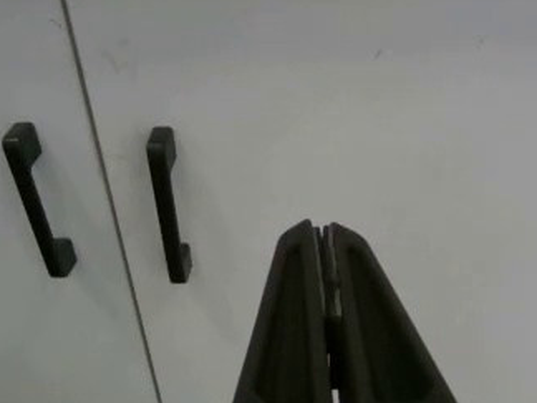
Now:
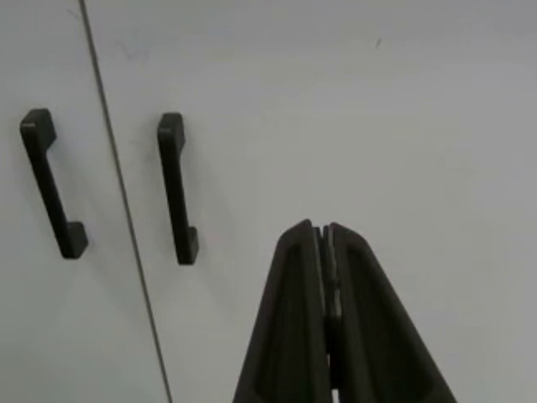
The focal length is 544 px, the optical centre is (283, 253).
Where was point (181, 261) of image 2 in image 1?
[173, 280]
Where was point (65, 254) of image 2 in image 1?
[52, 272]
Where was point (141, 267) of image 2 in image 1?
[132, 284]
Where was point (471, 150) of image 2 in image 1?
[475, 164]
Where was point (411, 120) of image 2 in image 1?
[413, 134]
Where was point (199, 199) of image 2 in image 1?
[192, 213]
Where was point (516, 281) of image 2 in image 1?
[519, 296]
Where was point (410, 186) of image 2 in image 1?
[411, 201]
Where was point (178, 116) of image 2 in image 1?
[168, 131]
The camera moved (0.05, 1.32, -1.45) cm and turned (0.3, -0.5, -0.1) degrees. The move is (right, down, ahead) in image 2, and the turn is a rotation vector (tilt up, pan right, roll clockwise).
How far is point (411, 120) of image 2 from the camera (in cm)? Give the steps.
In image 1: (413, 134)
Lens distortion: small
With the camera's turn undone = (413, 134) rotated by (-0.3, 0.5, 0.1) degrees = (418, 137)
Shift in y = 137 - 120 = 17 px
Pixels from centre = 137 - 253 = -116 px
Depth = (focal length · move down - pixels from centre · move ahead) / shift = (544 · 1.32 - (-116) · (-1.45)) / 17 = (718.08 - 168.2) / 17 = 549.88 / 17 = 32.3 cm
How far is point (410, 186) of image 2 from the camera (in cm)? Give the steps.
In image 1: (411, 201)
Lens distortion: small
With the camera's turn undone = (411, 201) rotated by (-0.3, 0.5, 0.1) degrees = (416, 204)
Shift in y = 204 - 186 = 18 px
Pixels from centre = 204 - 253 = -49 px
Depth = (focal length · move down - pixels from centre · move ahead) / shift = (544 · 1.32 - (-49) · (-1.45)) / 18 = (718.08 - 71.05) / 18 = 647.03 / 18 = 35.9 cm
